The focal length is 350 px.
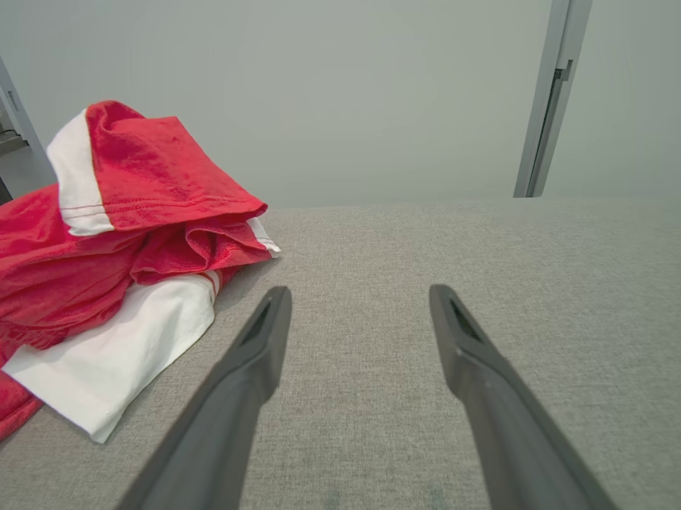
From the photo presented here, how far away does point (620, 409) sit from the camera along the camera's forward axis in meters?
0.171

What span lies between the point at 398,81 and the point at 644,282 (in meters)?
0.516

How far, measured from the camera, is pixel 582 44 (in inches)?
22.63

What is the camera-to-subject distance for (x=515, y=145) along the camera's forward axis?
0.668 meters

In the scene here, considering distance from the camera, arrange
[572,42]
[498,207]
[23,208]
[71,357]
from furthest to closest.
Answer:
[572,42] → [498,207] → [23,208] → [71,357]

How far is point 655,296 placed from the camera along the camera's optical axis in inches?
9.30

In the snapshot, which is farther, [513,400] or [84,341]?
[84,341]

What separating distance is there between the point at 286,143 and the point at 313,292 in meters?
0.485

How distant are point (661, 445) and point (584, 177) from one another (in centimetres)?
69.7

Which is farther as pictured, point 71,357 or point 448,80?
point 448,80

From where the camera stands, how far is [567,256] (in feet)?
0.956

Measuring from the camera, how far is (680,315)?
0.716ft

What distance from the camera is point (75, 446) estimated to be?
195 mm

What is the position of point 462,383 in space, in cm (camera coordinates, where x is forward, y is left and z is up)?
(7.6, -2.7, -2.9)

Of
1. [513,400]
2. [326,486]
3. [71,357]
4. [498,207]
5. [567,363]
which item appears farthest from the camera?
[498,207]

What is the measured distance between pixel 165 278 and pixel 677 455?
0.317 m

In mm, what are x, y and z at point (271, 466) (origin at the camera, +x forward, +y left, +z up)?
(172, 35, -106)

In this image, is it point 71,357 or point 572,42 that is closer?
point 71,357

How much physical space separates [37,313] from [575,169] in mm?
847

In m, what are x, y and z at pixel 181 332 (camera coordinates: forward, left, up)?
(0.244, 0.108, -0.054)

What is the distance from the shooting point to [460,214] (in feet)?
1.287

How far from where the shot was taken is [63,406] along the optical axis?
0.197m

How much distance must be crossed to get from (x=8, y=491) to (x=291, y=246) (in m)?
0.254
